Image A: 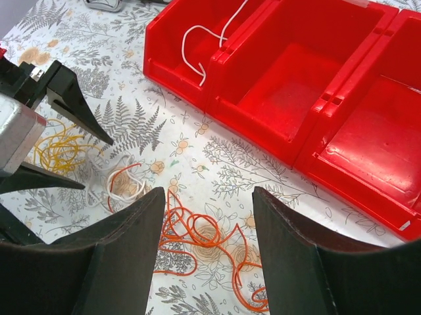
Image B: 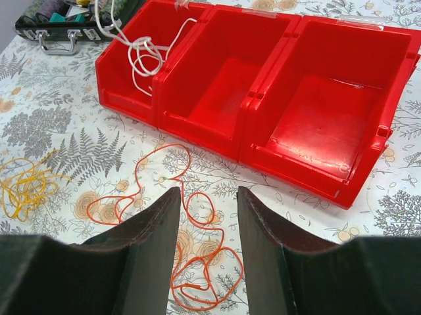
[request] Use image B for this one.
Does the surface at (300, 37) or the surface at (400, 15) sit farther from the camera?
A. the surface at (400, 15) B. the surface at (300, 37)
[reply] A
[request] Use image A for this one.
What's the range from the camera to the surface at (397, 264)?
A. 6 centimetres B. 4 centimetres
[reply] B
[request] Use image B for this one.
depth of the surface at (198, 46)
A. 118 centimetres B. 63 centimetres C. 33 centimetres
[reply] C
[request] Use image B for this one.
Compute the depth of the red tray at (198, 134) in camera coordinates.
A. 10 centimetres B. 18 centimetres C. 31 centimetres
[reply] C
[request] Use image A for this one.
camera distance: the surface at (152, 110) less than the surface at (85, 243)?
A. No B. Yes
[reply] A
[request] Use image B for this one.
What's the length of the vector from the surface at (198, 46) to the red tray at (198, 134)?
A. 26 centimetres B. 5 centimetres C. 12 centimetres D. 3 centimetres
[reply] C
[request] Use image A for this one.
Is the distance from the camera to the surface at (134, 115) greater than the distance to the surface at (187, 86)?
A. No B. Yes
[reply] B
